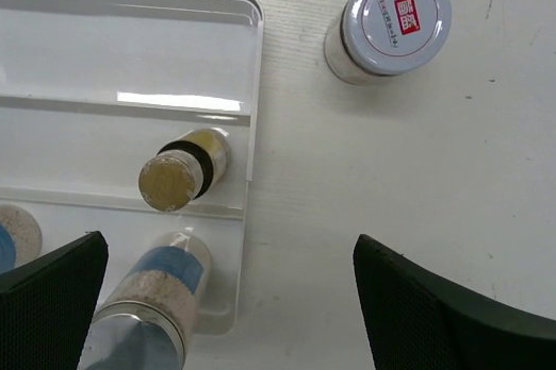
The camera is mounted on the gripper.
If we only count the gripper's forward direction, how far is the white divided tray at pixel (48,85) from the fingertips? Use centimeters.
The white divided tray at pixel (48,85): 20.8 centimeters.

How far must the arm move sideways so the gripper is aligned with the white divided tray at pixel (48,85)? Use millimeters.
160 millimeters left to line up with the white divided tray at pixel (48,85).

